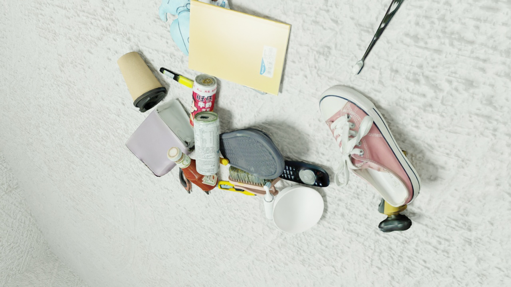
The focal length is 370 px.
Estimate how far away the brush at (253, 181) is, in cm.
88.6
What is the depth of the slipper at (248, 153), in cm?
82.0
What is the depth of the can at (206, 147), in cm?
86.2
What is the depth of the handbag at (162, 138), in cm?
99.1
